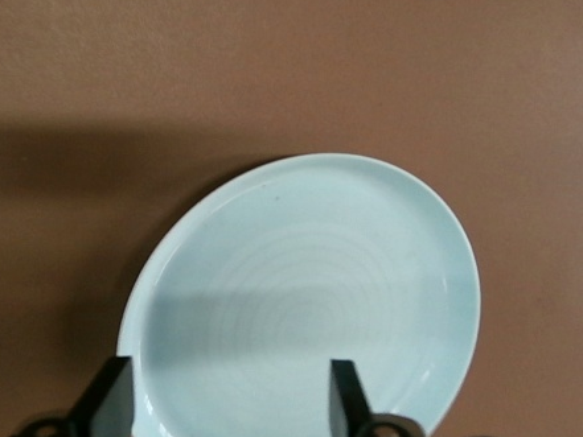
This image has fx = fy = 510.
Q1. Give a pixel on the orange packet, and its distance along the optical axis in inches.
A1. I don't see any orange packet in this image.

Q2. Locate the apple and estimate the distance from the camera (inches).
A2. I don't see the apple anywhere in the frame.

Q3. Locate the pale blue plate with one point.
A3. (304, 302)

